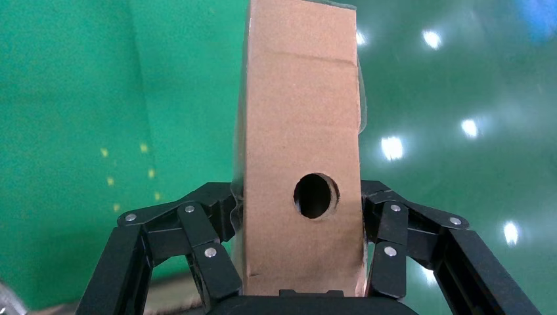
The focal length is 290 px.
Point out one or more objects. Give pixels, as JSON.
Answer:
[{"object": "box", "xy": [301, 145]}]

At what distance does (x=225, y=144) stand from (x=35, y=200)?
35.4 centimetres

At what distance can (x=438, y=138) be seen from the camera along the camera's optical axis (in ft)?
2.612

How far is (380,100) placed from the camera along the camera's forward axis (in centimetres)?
77.7

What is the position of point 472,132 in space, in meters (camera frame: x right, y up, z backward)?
(0.563, 0.082, -0.832)

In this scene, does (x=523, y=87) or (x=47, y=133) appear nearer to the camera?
(x=47, y=133)

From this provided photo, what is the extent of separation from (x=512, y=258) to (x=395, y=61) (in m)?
0.631

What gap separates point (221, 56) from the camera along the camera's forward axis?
0.691m

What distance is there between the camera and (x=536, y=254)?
2.591 ft

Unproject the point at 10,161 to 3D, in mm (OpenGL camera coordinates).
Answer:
(-475, -2, -500)

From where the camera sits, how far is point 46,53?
58.0 cm

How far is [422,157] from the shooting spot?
2.525ft

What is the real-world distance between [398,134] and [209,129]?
491mm

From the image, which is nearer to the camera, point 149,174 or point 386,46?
point 149,174

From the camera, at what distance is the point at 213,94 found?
659mm

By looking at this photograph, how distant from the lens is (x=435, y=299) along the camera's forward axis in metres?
0.689

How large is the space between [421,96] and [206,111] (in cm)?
59.9

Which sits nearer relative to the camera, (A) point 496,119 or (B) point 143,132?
(B) point 143,132
